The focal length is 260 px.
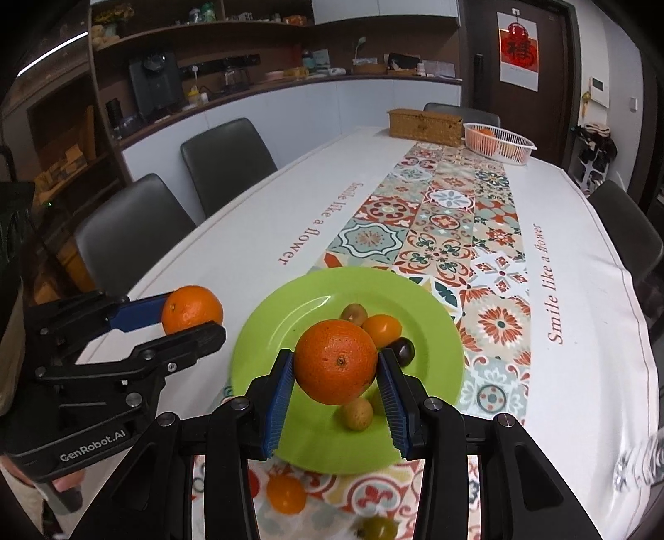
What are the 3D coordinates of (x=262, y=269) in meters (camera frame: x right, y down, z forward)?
(-0.102, -0.023, 0.344)

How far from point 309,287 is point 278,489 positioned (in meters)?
0.206

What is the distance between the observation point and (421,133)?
70.5 cm

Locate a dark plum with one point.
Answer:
[402,351]

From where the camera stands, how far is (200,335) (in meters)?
0.115

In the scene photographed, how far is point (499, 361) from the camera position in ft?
0.694

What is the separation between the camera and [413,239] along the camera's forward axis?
0.355 metres

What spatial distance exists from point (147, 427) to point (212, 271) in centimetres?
32.8

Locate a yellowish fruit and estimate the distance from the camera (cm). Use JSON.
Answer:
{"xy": [356, 413], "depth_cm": 17.6}

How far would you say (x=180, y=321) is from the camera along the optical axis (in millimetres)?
119

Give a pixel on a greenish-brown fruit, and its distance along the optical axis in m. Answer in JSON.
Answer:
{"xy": [354, 312], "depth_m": 0.240}

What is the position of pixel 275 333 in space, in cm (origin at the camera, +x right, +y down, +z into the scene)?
(-6.1, 4.8, 25.4)

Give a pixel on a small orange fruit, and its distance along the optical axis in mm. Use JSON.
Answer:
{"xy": [285, 494], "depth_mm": 135}

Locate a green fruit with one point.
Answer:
[379,527]

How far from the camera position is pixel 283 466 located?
0.560ft

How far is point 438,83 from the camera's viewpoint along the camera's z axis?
1.155 metres

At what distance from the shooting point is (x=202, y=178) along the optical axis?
0.793 m

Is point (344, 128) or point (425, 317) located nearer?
point (425, 317)

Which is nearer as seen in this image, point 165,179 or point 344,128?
point 165,179

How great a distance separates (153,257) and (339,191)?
0.592 metres

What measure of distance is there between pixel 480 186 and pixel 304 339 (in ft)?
1.778

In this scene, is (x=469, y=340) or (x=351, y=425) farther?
(x=469, y=340)
